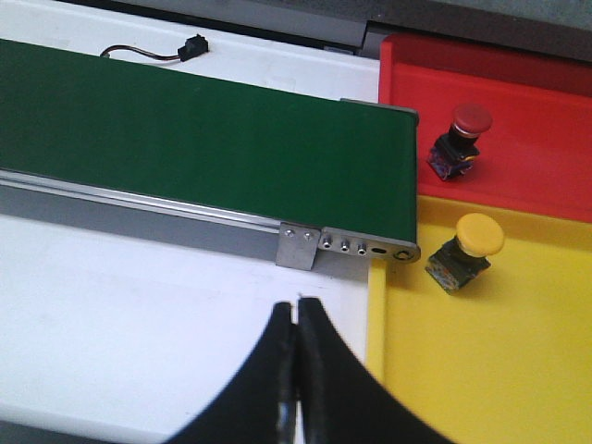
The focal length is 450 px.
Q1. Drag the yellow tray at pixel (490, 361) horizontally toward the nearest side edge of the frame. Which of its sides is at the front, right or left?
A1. right

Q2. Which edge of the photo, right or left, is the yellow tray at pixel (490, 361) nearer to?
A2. right

